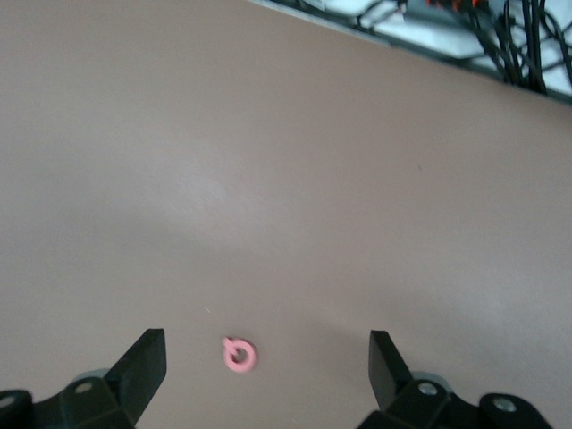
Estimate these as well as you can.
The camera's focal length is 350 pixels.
The pink letter at <239, 355> is at a depth of 372 mm.
From the viewpoint of this photo, pixel <483, 95> is 374 mm away.
In this image, the depth of pixel <432, 280> is roughly 361 mm.
The distance from the camera to pixel <355, 93> comes out to 387 mm.
Pixel <197, 244> appears at a camera distance of 388 mm.
The straight-line distance between pixel <483, 95> and the pink letter at <239, 355> is 386 mm.
The range from the camera to pixel <555, 176> is 359 mm.
